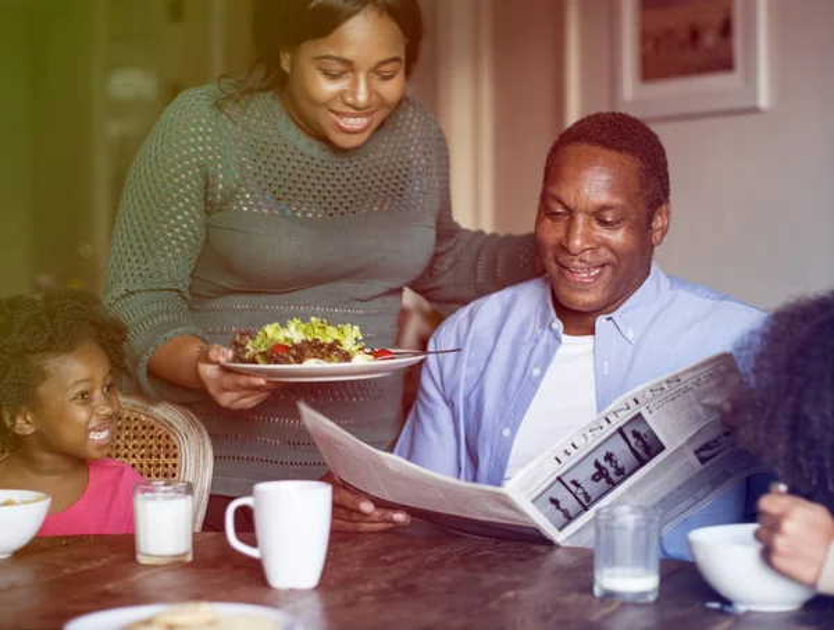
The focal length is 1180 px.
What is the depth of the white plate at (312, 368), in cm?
174.7
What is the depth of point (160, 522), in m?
1.44
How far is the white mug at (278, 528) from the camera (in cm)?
128.3
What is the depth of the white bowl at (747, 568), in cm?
119.9
